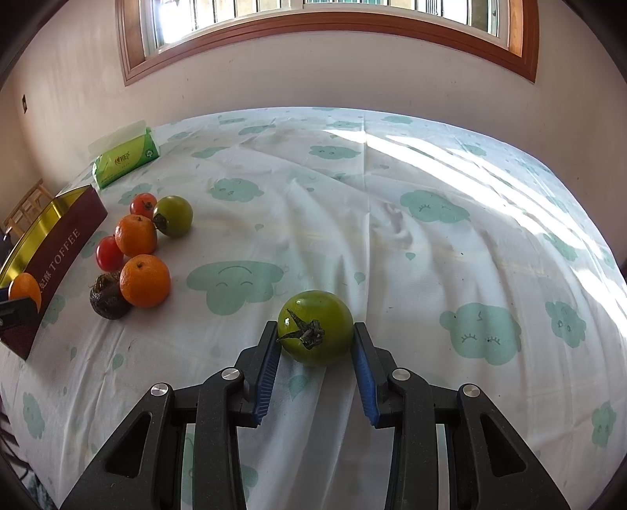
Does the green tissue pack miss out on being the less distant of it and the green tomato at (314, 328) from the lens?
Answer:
yes
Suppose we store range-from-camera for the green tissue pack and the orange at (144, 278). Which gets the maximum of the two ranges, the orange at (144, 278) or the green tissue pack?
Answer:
the green tissue pack
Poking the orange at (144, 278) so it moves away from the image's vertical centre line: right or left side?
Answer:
right
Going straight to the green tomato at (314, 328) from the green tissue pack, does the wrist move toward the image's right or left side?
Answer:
right
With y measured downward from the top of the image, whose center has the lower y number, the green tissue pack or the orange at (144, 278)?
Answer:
the green tissue pack
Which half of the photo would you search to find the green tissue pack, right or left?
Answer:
left
